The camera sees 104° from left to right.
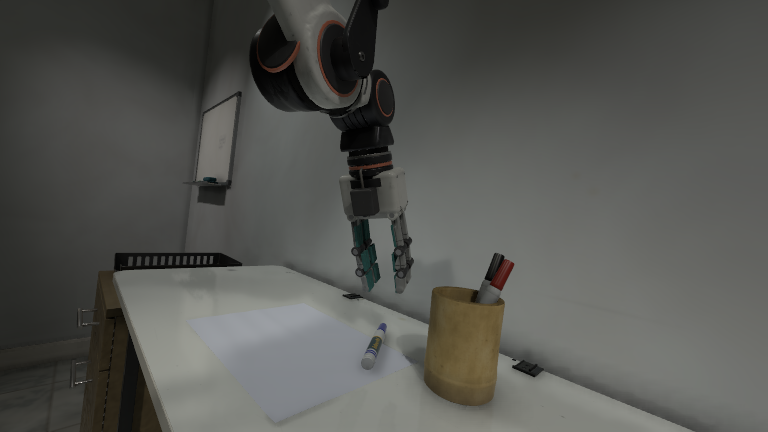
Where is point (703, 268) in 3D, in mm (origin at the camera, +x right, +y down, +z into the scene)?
(363, 60, 345)

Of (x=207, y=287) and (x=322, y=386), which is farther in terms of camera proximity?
(x=207, y=287)

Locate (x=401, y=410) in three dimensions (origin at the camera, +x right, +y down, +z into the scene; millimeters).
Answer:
(18, 198, 309)

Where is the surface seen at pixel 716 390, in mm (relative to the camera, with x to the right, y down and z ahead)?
(362, 190, 331)

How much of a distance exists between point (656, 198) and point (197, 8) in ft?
8.219

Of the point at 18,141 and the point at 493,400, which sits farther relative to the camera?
the point at 18,141

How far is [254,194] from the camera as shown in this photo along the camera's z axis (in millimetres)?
1248

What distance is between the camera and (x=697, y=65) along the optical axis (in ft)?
1.189

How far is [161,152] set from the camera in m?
1.832

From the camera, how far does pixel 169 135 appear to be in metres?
1.853

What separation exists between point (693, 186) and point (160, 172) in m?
2.277

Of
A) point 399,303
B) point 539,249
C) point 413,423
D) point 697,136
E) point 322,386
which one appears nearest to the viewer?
point 413,423

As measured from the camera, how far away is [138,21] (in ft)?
5.625

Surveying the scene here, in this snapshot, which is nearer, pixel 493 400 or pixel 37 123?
pixel 493 400

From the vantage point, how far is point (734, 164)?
33.5 centimetres

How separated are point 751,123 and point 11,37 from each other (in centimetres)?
248.9

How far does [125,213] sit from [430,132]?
6.324ft

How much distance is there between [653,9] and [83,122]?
7.470 ft

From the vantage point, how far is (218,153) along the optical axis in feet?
5.220

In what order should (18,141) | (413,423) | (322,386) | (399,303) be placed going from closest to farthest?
1. (413,423)
2. (322,386)
3. (399,303)
4. (18,141)

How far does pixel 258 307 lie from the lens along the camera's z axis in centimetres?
57.1

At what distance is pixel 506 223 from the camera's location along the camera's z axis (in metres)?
0.507

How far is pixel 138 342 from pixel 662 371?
64.9 centimetres
